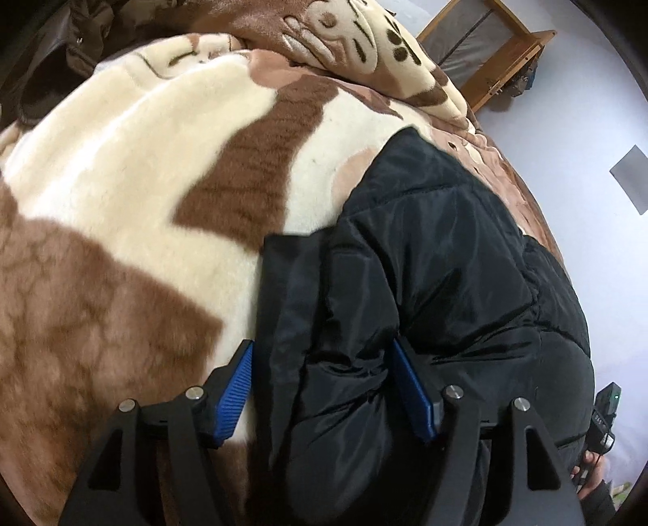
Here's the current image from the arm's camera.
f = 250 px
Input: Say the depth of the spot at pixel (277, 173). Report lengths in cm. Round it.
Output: 17
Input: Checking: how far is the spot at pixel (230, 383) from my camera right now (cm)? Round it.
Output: 8
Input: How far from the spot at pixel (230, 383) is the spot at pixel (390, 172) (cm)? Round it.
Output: 13
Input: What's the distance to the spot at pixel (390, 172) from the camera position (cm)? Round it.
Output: 13
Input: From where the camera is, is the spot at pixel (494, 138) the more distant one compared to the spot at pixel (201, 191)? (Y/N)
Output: Y
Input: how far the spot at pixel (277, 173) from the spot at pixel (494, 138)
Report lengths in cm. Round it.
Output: 252
